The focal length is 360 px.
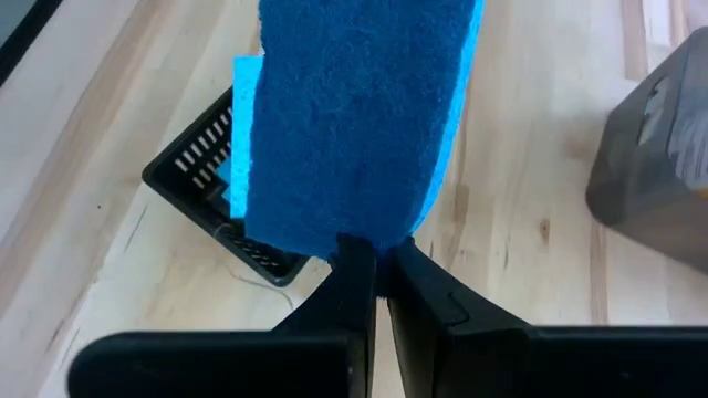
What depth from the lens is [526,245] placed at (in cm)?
27.0

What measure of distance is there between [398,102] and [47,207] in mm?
288

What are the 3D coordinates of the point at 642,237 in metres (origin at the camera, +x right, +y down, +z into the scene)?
(0.216, 0.030, 0.266)

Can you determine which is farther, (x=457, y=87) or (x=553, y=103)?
(x=553, y=103)

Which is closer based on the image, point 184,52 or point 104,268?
point 104,268

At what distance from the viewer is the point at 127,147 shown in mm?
278

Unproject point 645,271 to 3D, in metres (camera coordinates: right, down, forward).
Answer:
(0.221, 0.056, 0.268)

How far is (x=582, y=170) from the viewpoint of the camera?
0.968ft

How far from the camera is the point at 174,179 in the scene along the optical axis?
22.9cm

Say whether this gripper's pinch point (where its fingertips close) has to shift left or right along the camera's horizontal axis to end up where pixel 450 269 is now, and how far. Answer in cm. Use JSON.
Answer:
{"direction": "right", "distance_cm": 6.1}

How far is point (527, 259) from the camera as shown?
266 mm

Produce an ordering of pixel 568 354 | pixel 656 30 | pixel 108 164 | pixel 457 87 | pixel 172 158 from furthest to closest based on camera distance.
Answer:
pixel 656 30
pixel 108 164
pixel 172 158
pixel 457 87
pixel 568 354

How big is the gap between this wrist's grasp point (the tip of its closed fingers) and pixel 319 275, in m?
0.153

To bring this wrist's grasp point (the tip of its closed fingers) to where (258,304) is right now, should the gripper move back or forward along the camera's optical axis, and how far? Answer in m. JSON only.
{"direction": "forward", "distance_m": 0.135}

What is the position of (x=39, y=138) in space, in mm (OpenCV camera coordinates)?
(-243, -45, 277)

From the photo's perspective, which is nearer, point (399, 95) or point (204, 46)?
point (399, 95)

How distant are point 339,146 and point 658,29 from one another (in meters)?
0.426

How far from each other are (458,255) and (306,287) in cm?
11.2

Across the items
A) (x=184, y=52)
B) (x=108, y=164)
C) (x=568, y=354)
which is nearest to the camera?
(x=568, y=354)

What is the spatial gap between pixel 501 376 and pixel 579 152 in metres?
0.318

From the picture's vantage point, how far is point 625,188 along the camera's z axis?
0.254 m

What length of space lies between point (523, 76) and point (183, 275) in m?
0.327

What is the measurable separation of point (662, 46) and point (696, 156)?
20.5 centimetres

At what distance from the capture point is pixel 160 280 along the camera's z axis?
24.6 centimetres

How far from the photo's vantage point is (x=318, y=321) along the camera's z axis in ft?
0.199

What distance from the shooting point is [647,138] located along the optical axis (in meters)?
0.243

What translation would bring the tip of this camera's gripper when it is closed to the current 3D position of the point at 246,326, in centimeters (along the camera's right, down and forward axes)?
(-8.1, 6.8, 13.0)
